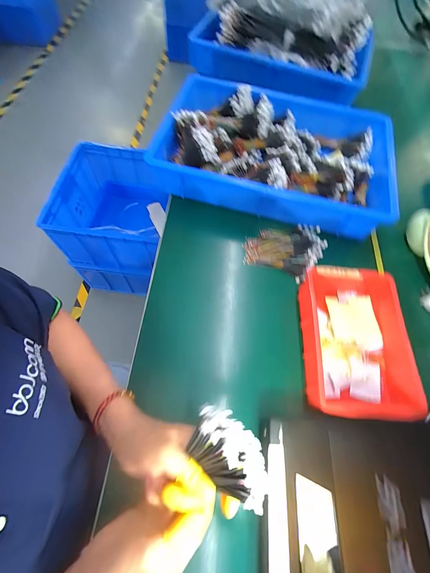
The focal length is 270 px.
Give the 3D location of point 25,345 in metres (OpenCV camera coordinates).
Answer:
(-0.184, 0.057, 0.259)

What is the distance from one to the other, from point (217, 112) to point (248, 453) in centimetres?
63.7

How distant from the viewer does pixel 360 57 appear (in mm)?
670

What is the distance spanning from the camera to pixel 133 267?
40.62 inches

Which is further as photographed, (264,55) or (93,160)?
(93,160)

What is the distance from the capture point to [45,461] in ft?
0.783

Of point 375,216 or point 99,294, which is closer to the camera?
point 375,216

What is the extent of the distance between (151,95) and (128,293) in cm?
183.1

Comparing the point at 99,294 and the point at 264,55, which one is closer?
the point at 264,55

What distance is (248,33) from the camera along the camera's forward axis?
68.0 centimetres

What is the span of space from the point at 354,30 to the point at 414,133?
687 millimetres

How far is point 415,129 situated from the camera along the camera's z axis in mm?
1112

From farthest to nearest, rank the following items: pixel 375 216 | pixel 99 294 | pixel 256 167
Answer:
1. pixel 99 294
2. pixel 256 167
3. pixel 375 216

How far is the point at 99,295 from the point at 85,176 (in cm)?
51.9

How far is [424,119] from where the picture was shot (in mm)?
1067

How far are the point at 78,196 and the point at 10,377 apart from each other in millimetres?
977

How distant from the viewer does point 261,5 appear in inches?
26.28

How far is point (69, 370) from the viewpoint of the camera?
0.313m

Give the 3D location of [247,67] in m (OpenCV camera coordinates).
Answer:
(0.089, -0.595, 0.725)

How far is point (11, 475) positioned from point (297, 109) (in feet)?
2.631

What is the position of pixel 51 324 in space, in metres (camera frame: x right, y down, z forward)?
(-0.213, 0.050, 0.348)

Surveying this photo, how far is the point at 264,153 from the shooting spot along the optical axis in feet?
1.906

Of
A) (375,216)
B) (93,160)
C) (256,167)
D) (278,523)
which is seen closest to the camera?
(278,523)
